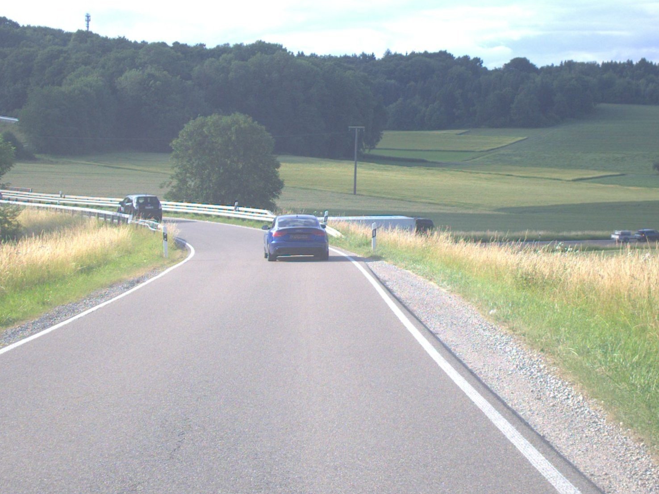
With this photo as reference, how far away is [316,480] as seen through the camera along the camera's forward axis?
9.07 metres

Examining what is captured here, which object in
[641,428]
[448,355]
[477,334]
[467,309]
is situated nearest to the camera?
[641,428]

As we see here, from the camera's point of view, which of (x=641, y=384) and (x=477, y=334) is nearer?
(x=641, y=384)

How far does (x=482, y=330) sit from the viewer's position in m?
21.7

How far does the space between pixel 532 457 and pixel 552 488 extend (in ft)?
3.63

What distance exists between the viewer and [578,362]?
16609 millimetres

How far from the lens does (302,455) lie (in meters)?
10.0

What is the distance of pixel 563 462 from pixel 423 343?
8.86 m

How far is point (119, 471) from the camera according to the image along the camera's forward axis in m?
9.32

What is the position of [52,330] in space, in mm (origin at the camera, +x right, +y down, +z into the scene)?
(-3798, 1134, 20912)

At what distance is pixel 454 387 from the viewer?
14174mm

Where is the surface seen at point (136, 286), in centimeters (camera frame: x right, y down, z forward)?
(-412, 85, 3263)

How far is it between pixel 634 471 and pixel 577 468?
439 mm

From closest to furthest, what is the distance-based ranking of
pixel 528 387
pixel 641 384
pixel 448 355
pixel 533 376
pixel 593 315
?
1. pixel 641 384
2. pixel 528 387
3. pixel 533 376
4. pixel 448 355
5. pixel 593 315

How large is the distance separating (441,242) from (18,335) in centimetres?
3006

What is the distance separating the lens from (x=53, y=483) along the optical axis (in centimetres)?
890

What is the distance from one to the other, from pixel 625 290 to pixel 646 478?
14023 mm

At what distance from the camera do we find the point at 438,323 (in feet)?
75.0

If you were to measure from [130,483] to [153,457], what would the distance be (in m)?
0.84

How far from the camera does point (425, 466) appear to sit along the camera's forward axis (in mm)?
9664

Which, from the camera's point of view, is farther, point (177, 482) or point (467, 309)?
point (467, 309)

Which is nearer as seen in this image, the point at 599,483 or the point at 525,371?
the point at 599,483

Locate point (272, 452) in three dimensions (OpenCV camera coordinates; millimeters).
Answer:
(-381, 1365, 10202)
